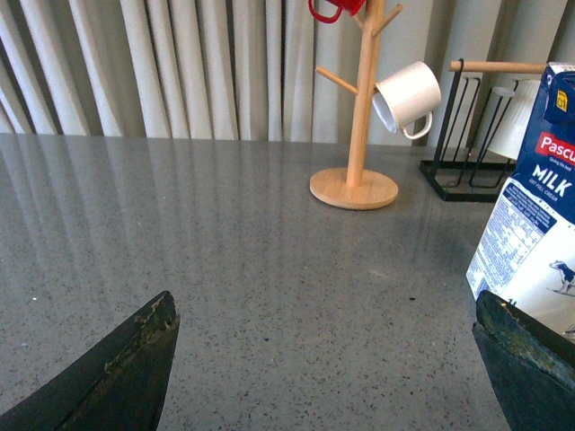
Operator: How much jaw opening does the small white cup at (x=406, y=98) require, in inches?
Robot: 3.3 in
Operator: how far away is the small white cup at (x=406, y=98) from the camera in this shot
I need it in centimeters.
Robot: 43.6 cm
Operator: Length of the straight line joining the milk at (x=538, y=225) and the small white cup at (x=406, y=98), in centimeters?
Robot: 23.9 cm
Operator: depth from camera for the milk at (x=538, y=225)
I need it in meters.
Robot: 0.256 m
